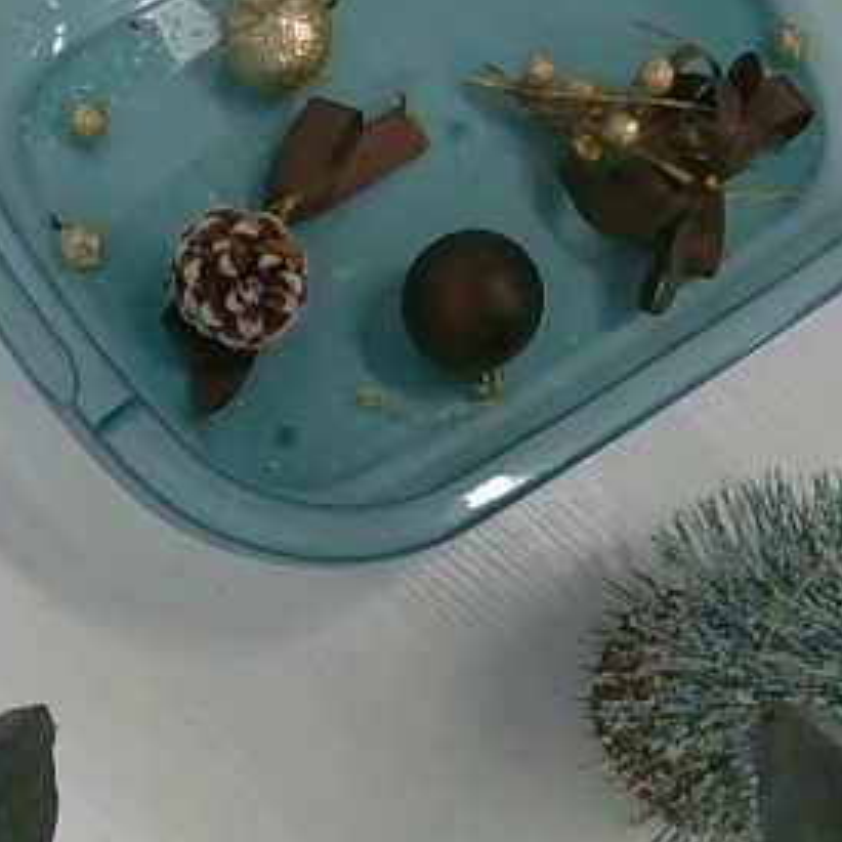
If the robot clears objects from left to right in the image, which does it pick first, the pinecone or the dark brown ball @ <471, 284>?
The pinecone

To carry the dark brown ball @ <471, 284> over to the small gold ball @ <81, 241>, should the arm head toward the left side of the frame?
Yes

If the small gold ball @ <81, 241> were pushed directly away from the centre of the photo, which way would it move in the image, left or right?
Left

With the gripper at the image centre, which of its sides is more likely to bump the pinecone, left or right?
Left

